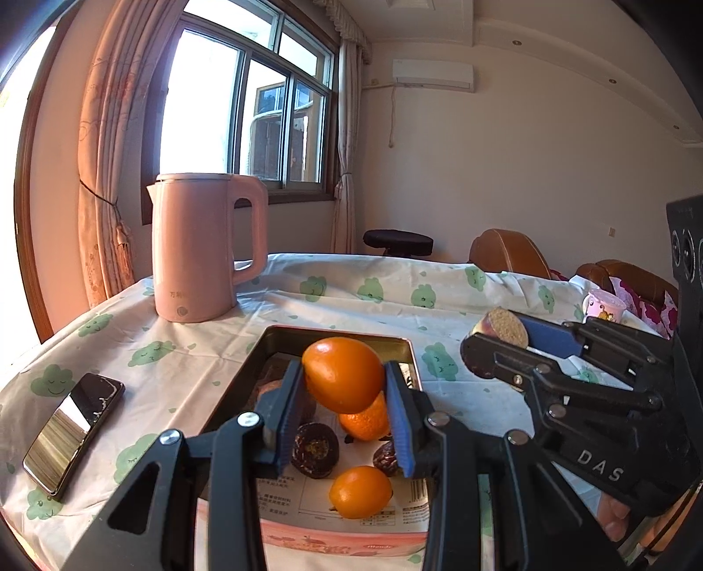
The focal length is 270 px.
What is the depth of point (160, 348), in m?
0.28
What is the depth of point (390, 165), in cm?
235.7
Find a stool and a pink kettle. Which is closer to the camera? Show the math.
Stool: pixel (396, 242), depth: about 206.3 cm
Pink kettle: pixel (196, 278), depth: about 33.8 cm
Comparison: 33.8 < 206.3
Answer: pink kettle
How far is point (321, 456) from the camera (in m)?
0.16
